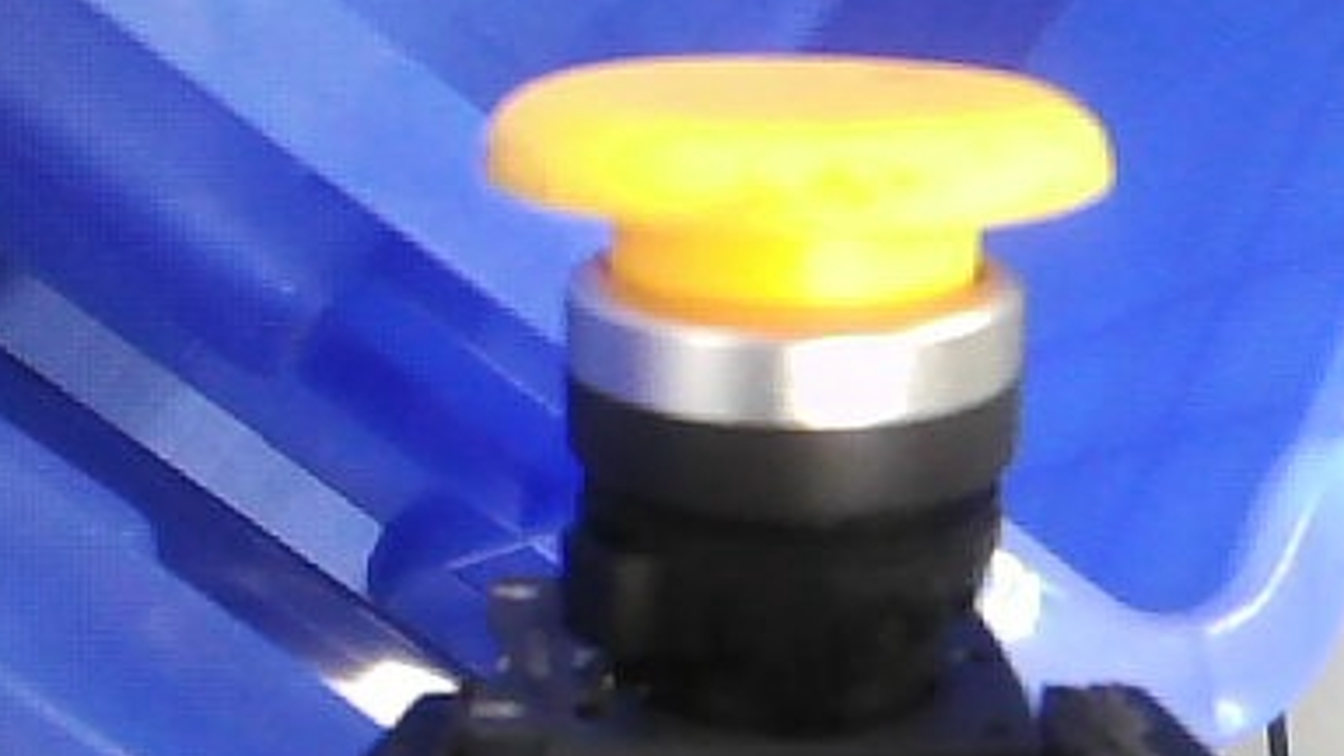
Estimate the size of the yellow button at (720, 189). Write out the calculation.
True size ≈ 3.4 cm
Endpoints: (502, 189), (1107, 189)
Size in pixels = 1107 - 502 = 605 px
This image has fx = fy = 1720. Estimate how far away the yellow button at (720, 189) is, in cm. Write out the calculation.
Depth = focal length · true size / size in pixels = 1720 · 3.4 / 605 = 9.7 cm
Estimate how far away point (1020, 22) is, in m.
0.409
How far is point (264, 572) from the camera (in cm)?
16.1
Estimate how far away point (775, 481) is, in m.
0.098
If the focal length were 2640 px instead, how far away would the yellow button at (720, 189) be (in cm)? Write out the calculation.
Depth = focal length · true size / size in pixels = 2640 · 3.4 / 605 = 14.8 cm
